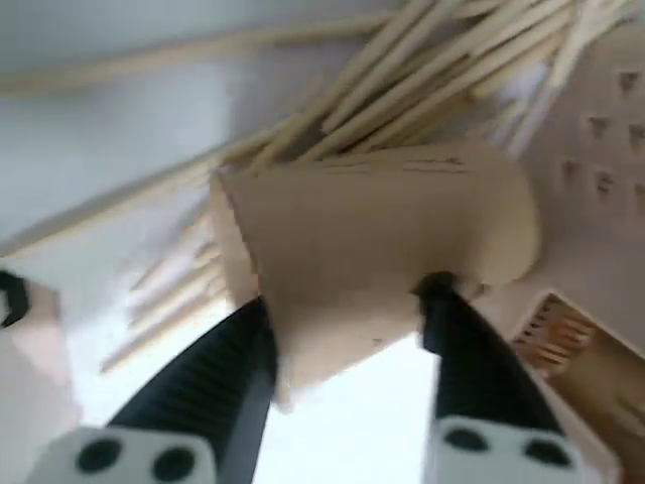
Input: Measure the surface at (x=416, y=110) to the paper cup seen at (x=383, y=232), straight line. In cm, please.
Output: approximately 6.7 cm
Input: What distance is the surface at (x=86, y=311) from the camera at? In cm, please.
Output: approximately 16.9 cm
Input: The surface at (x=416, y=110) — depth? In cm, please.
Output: approximately 17.2 cm
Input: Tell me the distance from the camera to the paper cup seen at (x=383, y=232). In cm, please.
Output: approximately 12.7 cm
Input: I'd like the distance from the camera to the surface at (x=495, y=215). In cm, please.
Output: approximately 14.4 cm
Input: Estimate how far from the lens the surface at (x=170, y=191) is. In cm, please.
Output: approximately 16.1 cm
